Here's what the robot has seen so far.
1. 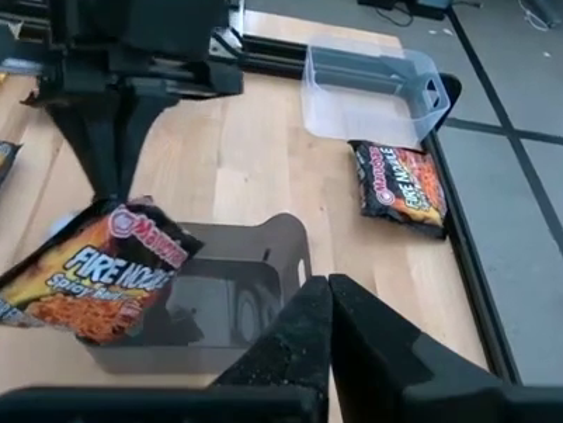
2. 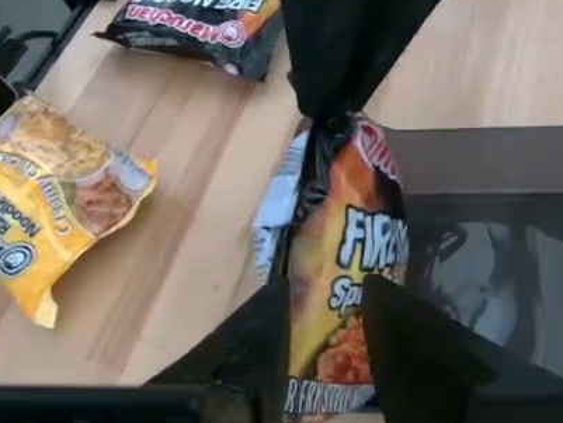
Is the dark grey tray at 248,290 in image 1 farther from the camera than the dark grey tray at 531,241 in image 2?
yes
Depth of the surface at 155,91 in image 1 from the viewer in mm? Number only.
274
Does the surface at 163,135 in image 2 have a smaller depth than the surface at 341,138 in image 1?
yes
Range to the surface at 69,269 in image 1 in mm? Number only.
243
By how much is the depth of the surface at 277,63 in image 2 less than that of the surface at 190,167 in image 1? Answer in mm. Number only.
219
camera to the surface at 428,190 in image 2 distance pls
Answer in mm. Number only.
276
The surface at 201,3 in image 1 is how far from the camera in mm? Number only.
229
